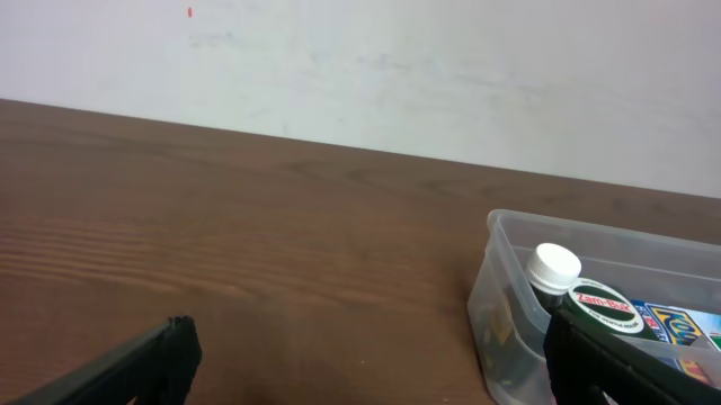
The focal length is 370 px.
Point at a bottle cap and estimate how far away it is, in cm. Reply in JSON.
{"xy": [554, 263], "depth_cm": 23.1}
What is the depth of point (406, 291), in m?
0.35
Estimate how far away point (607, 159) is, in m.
0.66
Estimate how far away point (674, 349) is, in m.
0.21
